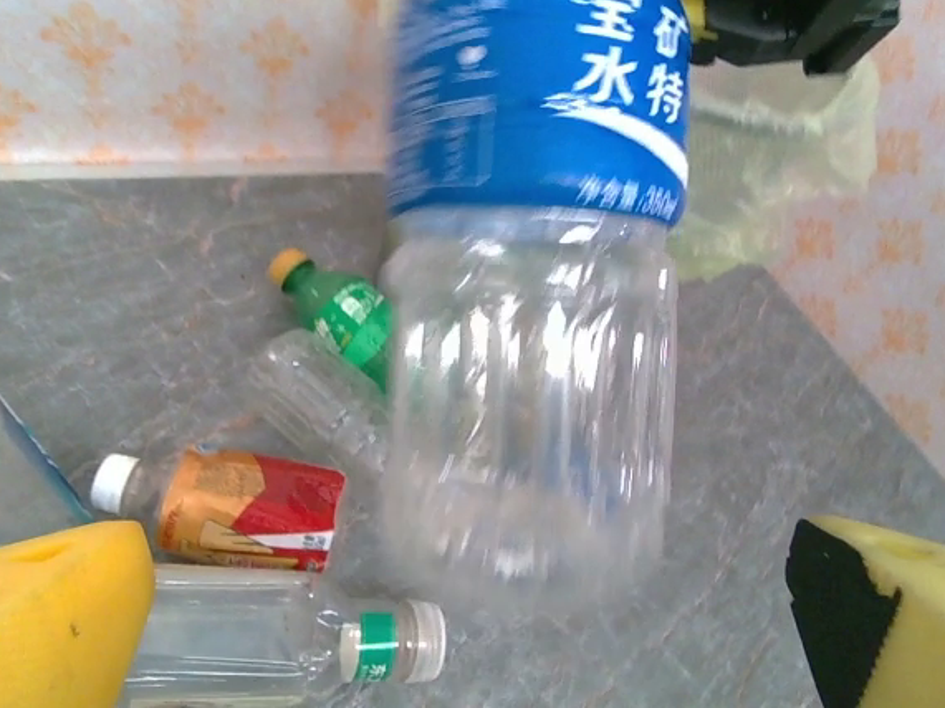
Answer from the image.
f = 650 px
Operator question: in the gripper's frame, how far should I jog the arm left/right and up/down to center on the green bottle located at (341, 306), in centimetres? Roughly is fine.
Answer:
Left: 8 centimetres, then down: 12 centimetres.
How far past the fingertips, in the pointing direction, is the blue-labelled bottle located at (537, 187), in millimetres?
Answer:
40 millimetres.
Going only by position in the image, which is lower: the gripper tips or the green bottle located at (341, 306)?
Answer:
The gripper tips.
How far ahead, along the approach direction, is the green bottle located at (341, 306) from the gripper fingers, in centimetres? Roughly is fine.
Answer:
33 centimetres.
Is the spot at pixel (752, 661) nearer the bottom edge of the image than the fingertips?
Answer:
Yes.
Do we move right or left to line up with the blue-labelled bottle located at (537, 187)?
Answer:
Right.
